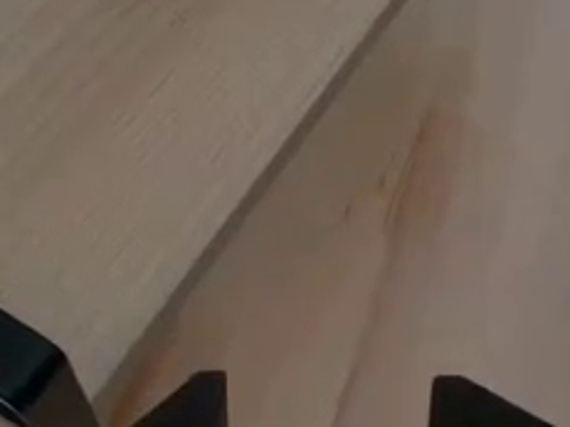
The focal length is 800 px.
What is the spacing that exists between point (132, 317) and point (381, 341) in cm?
17.6

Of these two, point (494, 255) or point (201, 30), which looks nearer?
point (201, 30)

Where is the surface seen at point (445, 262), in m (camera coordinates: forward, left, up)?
(0.336, -0.067, -0.021)

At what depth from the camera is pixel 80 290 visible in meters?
0.157

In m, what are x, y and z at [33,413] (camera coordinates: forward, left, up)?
(0.117, 0.038, -0.030)

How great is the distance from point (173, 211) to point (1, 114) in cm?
4.5

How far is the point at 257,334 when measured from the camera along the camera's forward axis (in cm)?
31.2

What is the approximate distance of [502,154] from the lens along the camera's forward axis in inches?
14.51

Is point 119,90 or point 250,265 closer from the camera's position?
point 119,90

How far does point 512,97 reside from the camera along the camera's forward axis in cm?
38.7

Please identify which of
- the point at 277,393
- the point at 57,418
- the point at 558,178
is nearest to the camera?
the point at 57,418

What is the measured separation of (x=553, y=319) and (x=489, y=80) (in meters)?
0.126

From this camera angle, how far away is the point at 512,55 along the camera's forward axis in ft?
1.317

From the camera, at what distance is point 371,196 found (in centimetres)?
35.1

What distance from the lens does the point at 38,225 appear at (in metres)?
0.164

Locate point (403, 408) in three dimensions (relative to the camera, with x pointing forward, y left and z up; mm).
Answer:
(301, -45, -75)

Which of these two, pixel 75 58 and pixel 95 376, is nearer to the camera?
pixel 95 376

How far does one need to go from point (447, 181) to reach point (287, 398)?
125 millimetres

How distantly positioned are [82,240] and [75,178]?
0.015m

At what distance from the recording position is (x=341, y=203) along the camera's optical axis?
0.347m

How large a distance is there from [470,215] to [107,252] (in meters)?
0.221

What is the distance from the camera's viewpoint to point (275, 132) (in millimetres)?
182

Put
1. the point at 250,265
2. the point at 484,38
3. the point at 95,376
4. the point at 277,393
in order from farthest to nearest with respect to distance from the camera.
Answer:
the point at 484,38 → the point at 250,265 → the point at 277,393 → the point at 95,376
